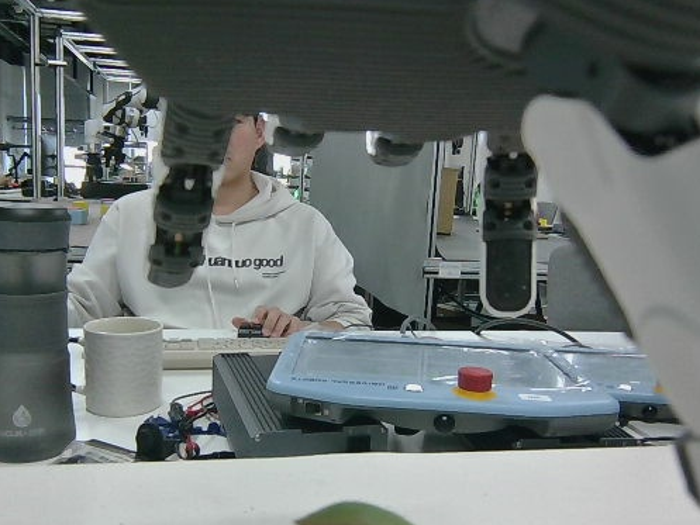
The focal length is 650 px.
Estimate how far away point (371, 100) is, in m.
0.097
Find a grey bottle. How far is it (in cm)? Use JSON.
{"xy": [26, 325], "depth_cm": 56.6}
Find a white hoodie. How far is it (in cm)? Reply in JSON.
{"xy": [223, 265], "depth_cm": 133.0}
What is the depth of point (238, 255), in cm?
134.8
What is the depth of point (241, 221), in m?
1.379
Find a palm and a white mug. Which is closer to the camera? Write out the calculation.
Palm: pixel (447, 26), depth ≈ 8.1 cm
White mug: pixel (124, 365), depth ≈ 69.1 cm
Depths: 8.1 < 69.1
Answer: palm
